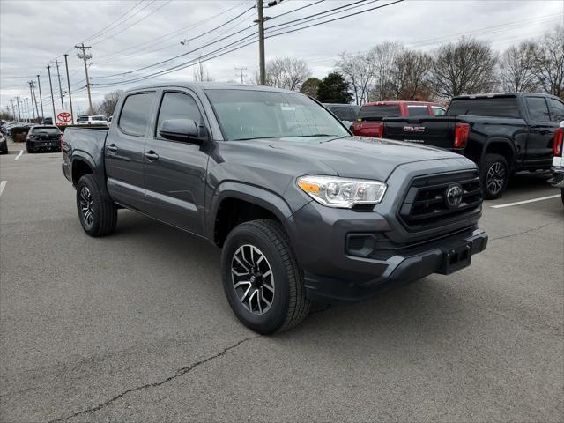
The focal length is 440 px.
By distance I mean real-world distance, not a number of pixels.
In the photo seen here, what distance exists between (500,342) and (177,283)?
2.80 meters

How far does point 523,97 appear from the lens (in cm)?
895

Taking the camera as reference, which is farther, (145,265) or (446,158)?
(145,265)

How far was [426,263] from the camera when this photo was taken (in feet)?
9.07

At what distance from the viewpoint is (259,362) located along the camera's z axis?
2.84m

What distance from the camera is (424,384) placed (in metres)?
2.62

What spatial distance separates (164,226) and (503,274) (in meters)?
4.40

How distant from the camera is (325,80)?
57.1 m

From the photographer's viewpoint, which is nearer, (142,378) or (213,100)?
(142,378)

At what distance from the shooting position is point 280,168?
2.94 meters

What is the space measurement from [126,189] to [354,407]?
3.45 metres

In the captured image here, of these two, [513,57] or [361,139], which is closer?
[361,139]

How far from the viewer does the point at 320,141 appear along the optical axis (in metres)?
3.61

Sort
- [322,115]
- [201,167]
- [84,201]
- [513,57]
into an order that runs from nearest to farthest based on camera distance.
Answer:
1. [201,167]
2. [322,115]
3. [84,201]
4. [513,57]

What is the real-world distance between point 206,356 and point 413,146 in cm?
226

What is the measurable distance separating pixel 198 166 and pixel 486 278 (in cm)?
299

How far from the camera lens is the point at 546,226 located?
645 cm

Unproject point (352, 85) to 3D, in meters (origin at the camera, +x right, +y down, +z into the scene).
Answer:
(11.22, -20.11, 69.69)

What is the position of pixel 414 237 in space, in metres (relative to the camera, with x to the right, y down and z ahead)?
(0.84, 0.17, 2.77)

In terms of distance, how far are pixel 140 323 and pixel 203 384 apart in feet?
3.22

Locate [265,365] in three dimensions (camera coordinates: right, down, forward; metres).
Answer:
(-0.11, 0.99, 2.81)

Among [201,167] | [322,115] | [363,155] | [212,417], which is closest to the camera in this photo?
[212,417]

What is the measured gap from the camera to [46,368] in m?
2.75
